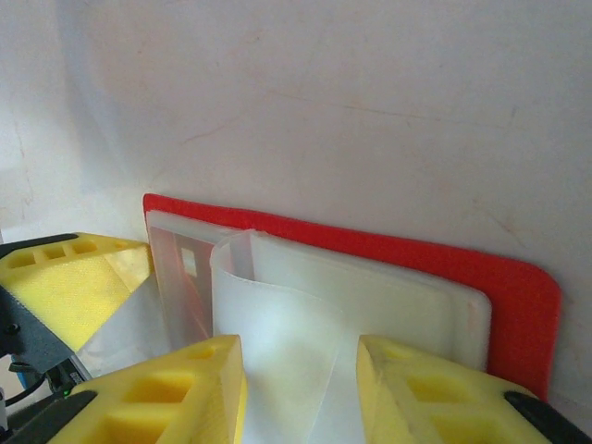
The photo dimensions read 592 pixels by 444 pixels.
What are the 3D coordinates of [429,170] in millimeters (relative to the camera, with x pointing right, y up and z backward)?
(30, 11, -80)

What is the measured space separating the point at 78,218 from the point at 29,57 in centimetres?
11.3

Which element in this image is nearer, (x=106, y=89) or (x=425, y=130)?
(x=425, y=130)

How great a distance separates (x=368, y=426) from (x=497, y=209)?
0.055 m

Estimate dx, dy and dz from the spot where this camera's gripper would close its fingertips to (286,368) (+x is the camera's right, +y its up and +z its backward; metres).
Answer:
(-0.004, -0.016, -0.030)

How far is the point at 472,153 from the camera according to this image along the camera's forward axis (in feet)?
0.242

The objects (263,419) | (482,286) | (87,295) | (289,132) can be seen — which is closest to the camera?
(482,286)

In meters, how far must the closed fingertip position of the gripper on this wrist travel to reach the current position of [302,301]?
0.019

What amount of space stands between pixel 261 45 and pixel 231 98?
21mm

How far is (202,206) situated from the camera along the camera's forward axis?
0.463 feet

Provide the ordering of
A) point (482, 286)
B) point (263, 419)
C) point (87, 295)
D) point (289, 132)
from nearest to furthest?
point (482, 286), point (289, 132), point (263, 419), point (87, 295)

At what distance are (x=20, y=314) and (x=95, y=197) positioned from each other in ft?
0.286

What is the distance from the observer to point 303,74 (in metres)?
0.097

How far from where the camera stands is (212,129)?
129 mm

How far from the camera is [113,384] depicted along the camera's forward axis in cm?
6.6

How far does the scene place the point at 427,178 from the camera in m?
0.081

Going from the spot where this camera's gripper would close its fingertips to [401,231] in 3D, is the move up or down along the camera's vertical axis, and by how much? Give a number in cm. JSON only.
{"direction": "up", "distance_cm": 3.1}

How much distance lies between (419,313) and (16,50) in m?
0.324

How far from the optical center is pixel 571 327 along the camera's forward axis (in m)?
0.069

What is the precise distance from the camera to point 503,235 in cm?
7.3

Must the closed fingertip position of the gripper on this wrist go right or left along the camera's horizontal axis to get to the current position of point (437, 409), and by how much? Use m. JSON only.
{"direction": "right", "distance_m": 0.022}

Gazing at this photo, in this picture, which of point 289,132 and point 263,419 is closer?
point 289,132

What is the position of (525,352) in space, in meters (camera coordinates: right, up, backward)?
(0.047, -0.027, -0.074)

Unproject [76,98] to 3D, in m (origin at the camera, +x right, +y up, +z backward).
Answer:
(-0.125, 0.071, -0.206)

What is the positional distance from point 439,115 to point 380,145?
15mm

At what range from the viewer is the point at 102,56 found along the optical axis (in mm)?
173
